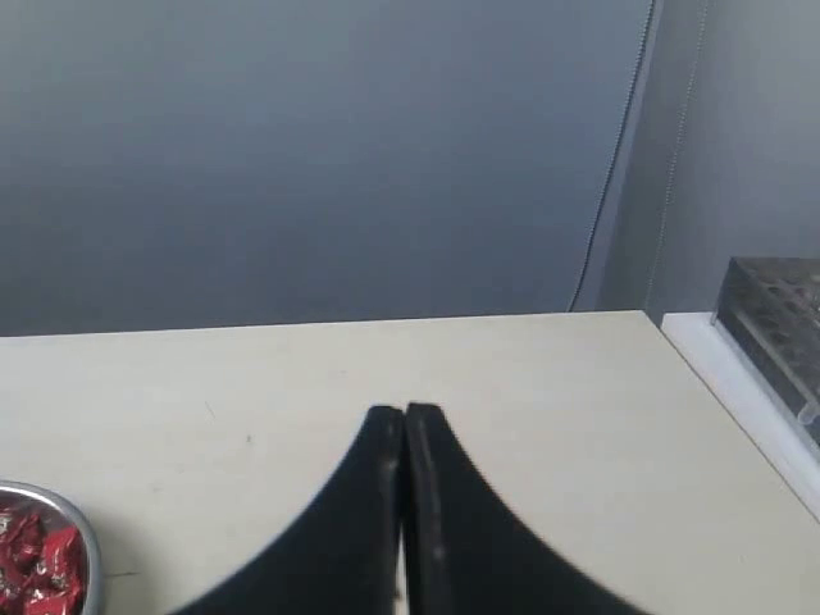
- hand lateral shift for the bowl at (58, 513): 237 millimeters left
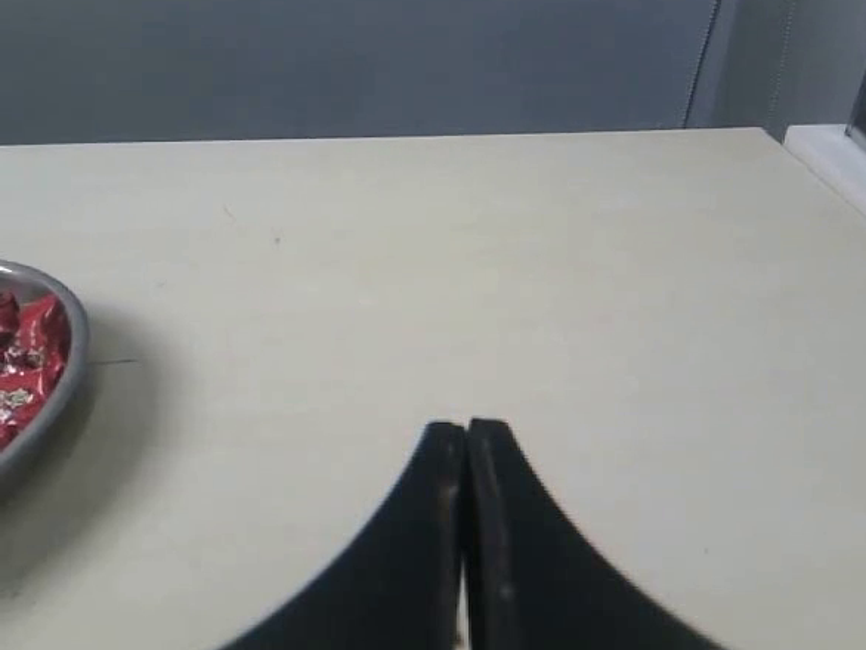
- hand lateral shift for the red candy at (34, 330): 225 millimeters left
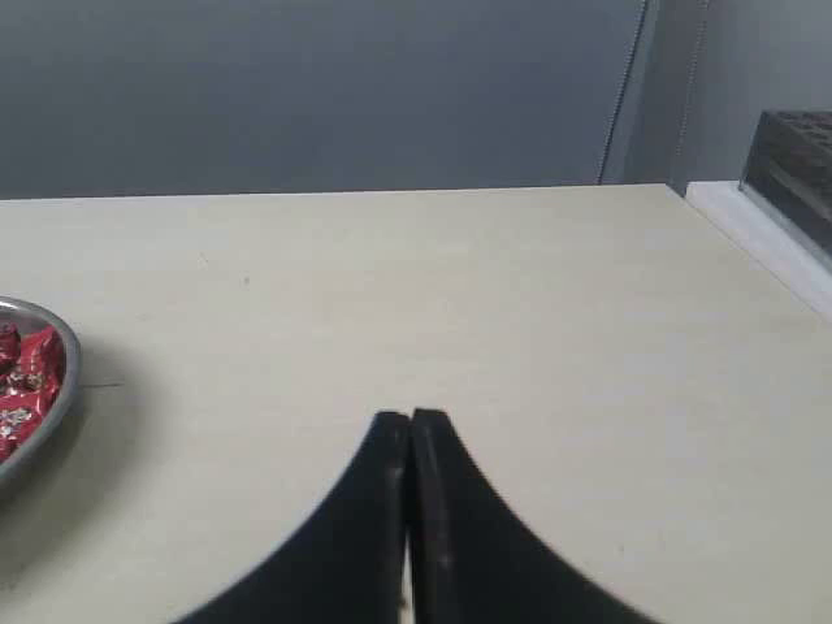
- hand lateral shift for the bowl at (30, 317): 241 millimeters left
